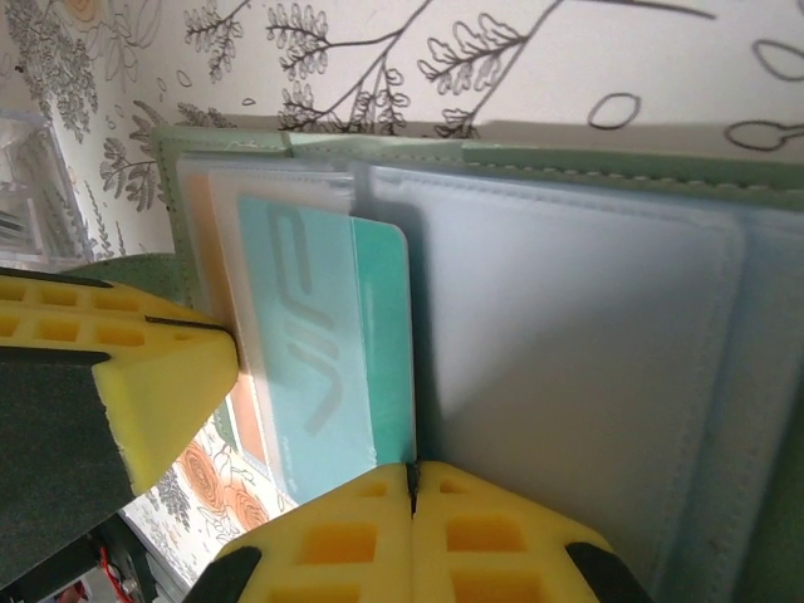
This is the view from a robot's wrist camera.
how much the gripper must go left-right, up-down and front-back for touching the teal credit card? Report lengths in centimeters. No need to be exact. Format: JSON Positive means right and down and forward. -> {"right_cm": -2, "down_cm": -4, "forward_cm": 1}
